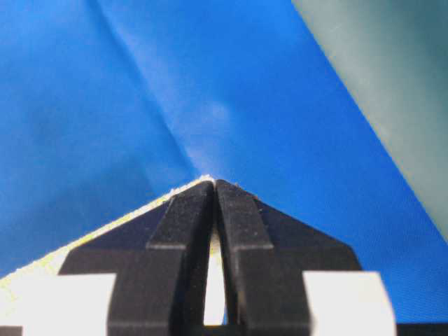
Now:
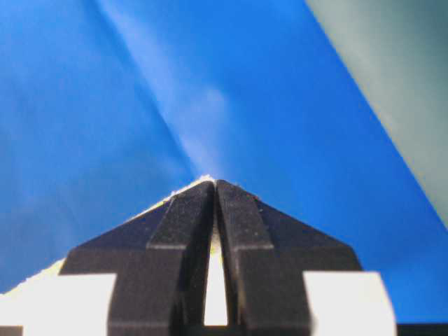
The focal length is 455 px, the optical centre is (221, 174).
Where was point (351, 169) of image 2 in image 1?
[345, 174]
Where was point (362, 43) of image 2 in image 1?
[353, 58]
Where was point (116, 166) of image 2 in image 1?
[124, 171]
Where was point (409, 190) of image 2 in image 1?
[401, 193]
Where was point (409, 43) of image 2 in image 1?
[397, 57]
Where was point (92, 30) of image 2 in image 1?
[103, 47]
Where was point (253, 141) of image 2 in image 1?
[252, 148]
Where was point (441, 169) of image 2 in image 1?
[430, 172]
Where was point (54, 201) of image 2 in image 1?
[65, 202]
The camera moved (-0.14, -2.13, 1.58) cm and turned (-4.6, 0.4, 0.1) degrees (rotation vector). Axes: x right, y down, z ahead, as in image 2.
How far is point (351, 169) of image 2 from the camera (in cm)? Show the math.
Same point in image 1: (345, 174)
Lens distortion: small
Without the rotation = (345, 174) rotated by (4.6, -0.4, -0.1) degrees = (342, 137)
Shift in y = 137 − 169 = -32 px
Pixels from centre = 137 − 174 = -37 px
Depth = (focal length × move down − pixels from centre × move ahead) / shift = (455 × (-2.13) − (-37) × 1.58) / (-32) = (-969.15 − (-58.46)) / (-32) = -910.69 / (-32) = 28.5 cm
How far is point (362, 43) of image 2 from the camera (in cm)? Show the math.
Same point in image 1: (353, 58)
Lens distortion: small
Without the rotation = (353, 58) rotated by (4.6, -0.4, -0.1) degrees = (352, 18)
Shift in y = 18 − 43 = -25 px
Pixels from centre = 18 − 174 = -156 px
Depth = (focal length × move down − pixels from centre × move ahead) / shift = (455 × (-2.13) − (-156) × 1.58) / (-25) = (-969.15 − (-246.48)) / (-25) = -722.67 / (-25) = 28.9 cm
